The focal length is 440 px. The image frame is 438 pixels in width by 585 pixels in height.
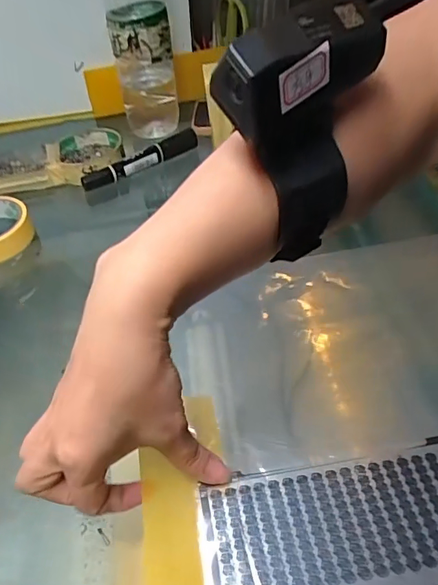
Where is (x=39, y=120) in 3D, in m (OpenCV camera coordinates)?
(-0.250, -0.213, 0.703)

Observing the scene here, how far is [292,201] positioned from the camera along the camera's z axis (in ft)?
0.76

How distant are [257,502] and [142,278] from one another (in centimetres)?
14.5

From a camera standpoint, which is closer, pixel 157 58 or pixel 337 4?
pixel 337 4

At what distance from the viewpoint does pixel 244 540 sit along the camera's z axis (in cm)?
22.3

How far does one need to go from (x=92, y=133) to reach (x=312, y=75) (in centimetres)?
46.4

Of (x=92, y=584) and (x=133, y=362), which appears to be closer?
(x=133, y=362)

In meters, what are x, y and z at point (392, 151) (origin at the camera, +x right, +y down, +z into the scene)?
(0.084, -0.060, 0.246)

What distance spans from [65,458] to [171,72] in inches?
20.13

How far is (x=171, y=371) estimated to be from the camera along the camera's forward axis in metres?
0.22

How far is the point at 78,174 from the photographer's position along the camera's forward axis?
0.55m

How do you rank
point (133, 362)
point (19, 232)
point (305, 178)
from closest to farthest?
point (133, 362)
point (305, 178)
point (19, 232)

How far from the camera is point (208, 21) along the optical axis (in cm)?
81.9

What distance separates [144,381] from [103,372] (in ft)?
0.07

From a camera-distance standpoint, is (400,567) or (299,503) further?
(299,503)

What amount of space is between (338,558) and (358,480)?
5.1 cm

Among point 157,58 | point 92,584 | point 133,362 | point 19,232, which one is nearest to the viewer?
point 133,362

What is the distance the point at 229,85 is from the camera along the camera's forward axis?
202 mm

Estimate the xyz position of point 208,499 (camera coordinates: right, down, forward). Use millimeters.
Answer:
(-6, 127, 243)

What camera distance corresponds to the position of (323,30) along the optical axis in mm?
207

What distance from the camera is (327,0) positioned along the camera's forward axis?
0.21m

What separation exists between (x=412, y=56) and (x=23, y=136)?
1.951 ft

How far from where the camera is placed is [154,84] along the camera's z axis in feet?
2.01
